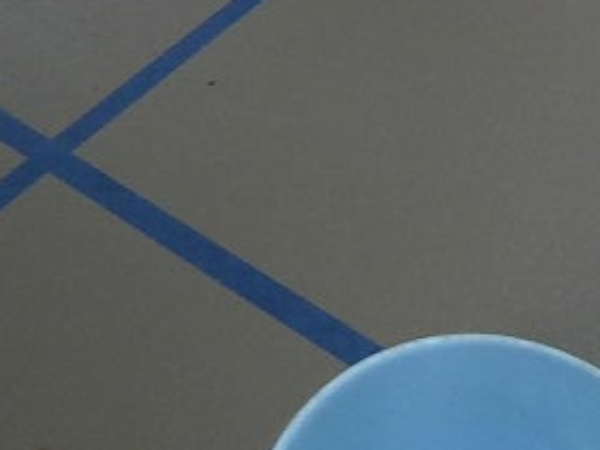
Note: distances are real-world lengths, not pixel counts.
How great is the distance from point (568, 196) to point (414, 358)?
0.142 metres

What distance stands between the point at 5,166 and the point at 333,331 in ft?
0.419

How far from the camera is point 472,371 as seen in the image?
188 mm

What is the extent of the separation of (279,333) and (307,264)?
25 millimetres

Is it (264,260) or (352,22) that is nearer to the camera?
(264,260)

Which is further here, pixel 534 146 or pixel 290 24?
pixel 290 24

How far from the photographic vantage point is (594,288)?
0.934ft

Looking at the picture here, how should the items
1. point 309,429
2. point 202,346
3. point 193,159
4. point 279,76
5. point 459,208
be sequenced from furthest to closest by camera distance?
point 279,76 → point 193,159 → point 459,208 → point 202,346 → point 309,429

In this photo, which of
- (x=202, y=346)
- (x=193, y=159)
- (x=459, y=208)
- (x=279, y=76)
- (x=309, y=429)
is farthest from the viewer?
(x=279, y=76)

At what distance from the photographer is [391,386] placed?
0.189 meters

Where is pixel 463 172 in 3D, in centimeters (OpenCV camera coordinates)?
(5.3, -1.7, 31.6)

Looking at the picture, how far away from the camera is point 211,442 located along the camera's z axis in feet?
0.872

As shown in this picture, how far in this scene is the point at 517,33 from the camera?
355 millimetres

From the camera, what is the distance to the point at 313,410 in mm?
178

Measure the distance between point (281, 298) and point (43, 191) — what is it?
3.55 inches

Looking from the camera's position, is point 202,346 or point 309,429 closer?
point 309,429

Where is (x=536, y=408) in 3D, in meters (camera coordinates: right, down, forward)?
(0.046, 0.035, 0.192)

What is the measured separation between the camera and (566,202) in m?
0.305

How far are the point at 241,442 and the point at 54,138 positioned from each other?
13.2cm

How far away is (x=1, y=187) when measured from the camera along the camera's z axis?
12.87 inches

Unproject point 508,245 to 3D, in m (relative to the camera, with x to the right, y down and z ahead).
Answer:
(0.063, 0.006, 0.297)

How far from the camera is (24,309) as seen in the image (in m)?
0.296

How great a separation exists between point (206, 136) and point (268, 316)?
0.076m
